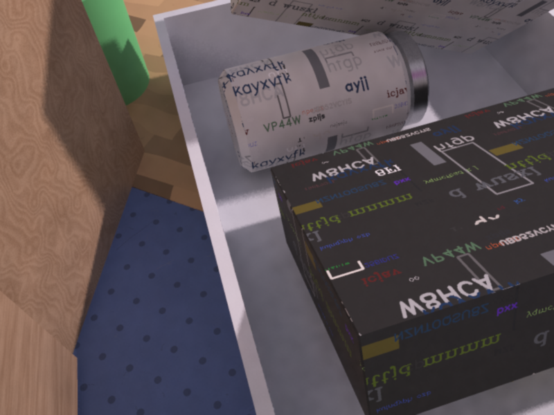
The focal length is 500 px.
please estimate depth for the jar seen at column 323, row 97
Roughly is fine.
Around 35cm
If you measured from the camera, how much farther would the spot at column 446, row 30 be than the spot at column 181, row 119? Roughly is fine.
Around 5cm
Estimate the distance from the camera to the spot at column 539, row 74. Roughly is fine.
Around 41cm
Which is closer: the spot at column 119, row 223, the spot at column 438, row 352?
The spot at column 438, row 352
